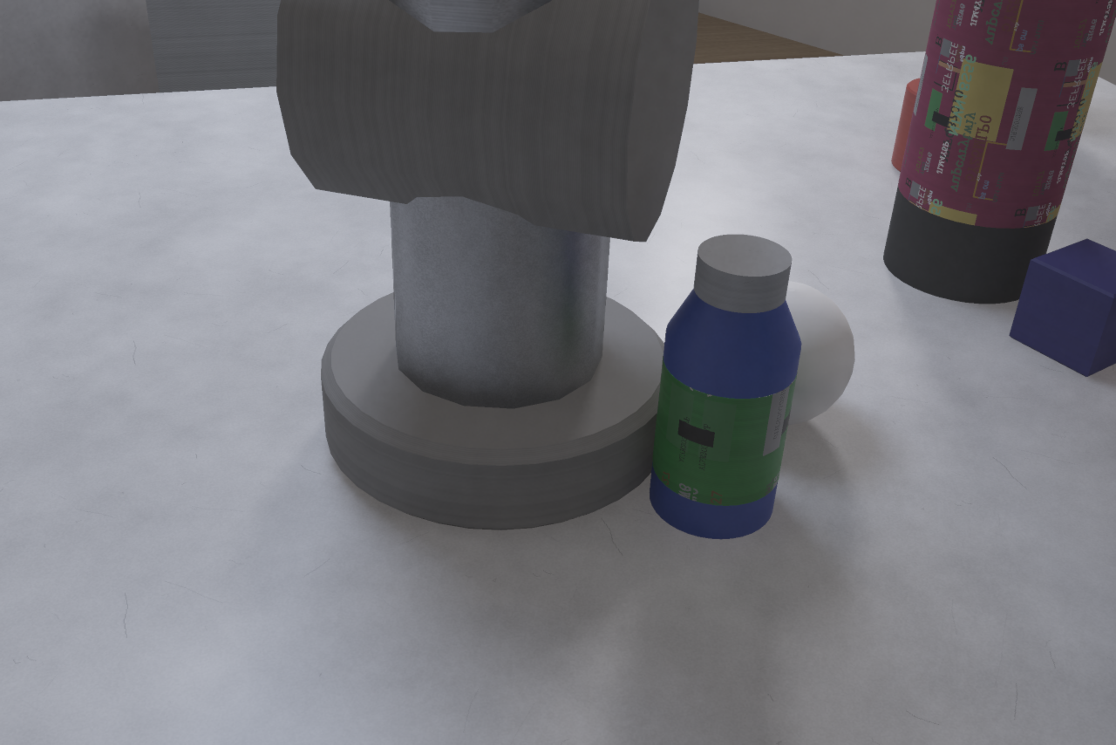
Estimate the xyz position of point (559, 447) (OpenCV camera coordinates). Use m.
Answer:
(0.000, 0.025, 0.391)

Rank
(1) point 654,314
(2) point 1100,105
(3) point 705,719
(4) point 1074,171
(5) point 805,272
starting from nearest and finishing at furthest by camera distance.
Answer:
1. (3) point 705,719
2. (1) point 654,314
3. (5) point 805,272
4. (4) point 1074,171
5. (2) point 1100,105

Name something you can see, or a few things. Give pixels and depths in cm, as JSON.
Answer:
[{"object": "cube", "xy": [1071, 307], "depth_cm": 50.2}]

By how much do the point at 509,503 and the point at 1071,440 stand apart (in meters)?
0.234

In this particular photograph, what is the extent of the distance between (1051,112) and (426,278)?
0.298 meters

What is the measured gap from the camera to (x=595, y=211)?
35.1 centimetres

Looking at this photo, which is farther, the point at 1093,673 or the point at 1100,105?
the point at 1100,105

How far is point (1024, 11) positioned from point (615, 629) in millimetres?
316

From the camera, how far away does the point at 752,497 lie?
1.311 ft

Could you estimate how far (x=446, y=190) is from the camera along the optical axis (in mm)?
364

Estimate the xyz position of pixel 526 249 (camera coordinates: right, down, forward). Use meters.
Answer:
(-0.010, -0.039, 0.376)

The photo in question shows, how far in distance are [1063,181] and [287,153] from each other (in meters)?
0.421

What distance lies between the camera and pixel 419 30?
33.4 cm

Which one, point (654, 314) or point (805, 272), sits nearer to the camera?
point (654, 314)

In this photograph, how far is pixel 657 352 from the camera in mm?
443

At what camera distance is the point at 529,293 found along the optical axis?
385 mm

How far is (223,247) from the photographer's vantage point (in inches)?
22.83

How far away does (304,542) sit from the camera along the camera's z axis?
1.302ft
